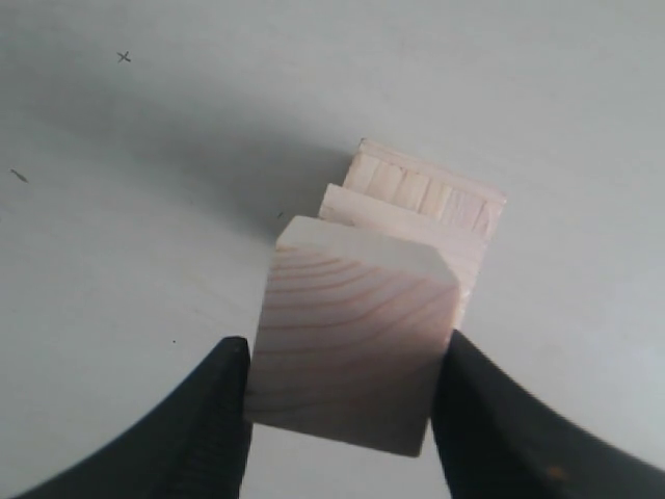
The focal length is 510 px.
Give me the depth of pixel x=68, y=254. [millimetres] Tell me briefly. Around 344 millimetres.
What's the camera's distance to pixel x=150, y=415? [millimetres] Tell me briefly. Close to 85 millimetres.
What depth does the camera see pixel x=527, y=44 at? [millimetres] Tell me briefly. 334 millimetres.
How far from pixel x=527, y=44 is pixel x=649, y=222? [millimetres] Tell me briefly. 140 millimetres
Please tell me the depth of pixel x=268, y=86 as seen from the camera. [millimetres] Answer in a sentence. Pixel x=268, y=86 sits about 339 millimetres away.
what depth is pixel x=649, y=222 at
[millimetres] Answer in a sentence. Its depth is about 333 millimetres.
